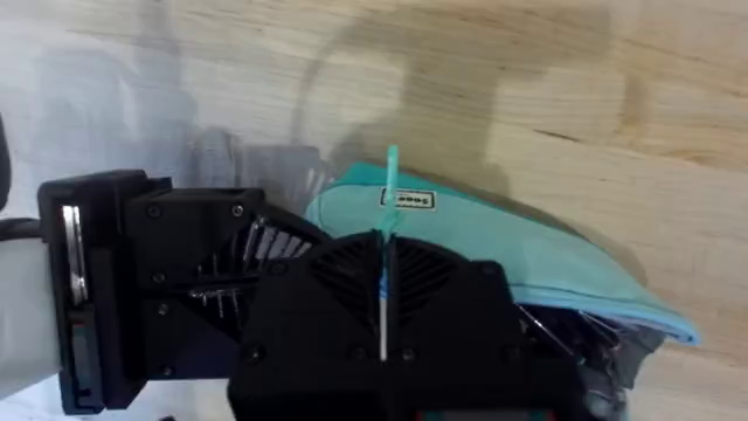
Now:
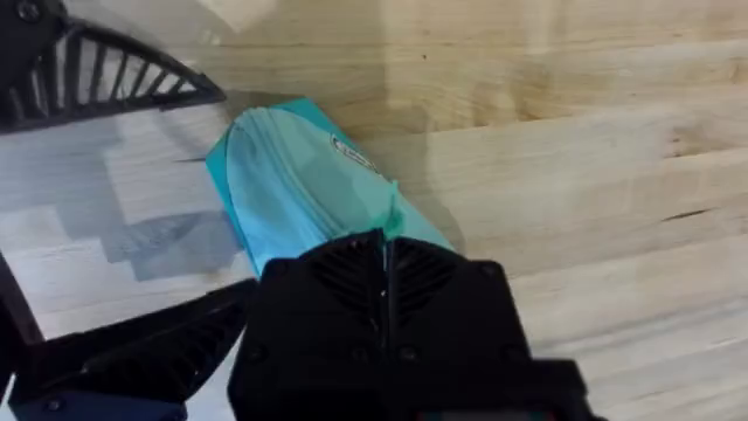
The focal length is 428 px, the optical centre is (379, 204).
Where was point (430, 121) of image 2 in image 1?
out of view
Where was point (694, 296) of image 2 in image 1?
out of view
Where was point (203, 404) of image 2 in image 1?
hidden
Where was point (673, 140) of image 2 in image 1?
out of view
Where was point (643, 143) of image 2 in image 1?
out of view
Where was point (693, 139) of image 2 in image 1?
out of view
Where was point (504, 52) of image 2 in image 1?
out of view
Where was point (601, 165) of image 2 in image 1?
out of view
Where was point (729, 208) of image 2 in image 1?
out of view
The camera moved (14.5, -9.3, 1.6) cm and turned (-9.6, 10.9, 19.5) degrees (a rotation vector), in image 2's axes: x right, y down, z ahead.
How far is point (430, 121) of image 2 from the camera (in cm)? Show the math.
Same point in image 1: out of view, so can't triangulate
Depth ~ 29.2 cm
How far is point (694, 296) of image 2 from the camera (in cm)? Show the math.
Same point in image 1: out of view, so can't triangulate
Depth ~ 43.3 cm
